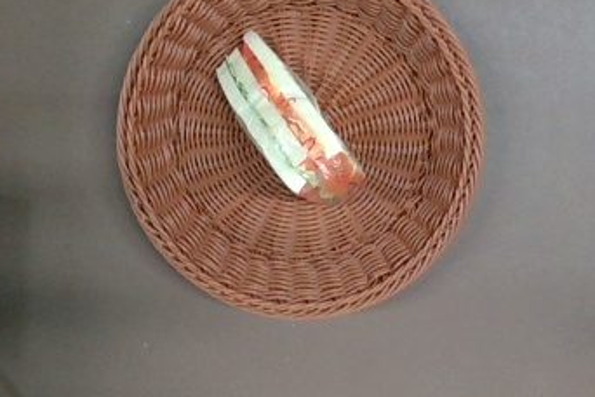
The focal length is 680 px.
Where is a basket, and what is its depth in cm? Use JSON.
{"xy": [181, 201], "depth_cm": 58.1}
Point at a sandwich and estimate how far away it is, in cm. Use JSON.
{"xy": [287, 117], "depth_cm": 51.4}
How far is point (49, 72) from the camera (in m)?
0.575
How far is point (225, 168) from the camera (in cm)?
58.8
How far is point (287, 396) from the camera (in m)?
0.648
